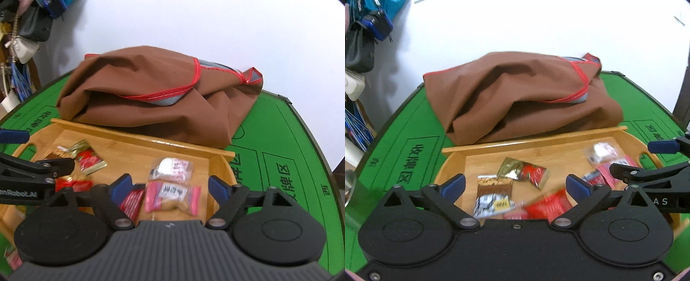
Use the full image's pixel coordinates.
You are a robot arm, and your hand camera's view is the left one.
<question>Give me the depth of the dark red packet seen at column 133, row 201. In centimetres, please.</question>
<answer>Approx. 18.2 centimetres</answer>
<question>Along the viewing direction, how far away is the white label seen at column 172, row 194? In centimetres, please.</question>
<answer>Approx. 18.5 centimetres</answer>
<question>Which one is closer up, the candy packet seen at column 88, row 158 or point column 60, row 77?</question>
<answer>The candy packet seen at column 88, row 158</answer>
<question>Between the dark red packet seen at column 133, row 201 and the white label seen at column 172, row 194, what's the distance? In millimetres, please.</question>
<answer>Approx. 49 millimetres</answer>
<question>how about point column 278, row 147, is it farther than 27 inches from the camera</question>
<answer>No</answer>
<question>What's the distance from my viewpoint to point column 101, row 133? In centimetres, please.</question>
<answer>Approx. 27.2 centimetres</answer>
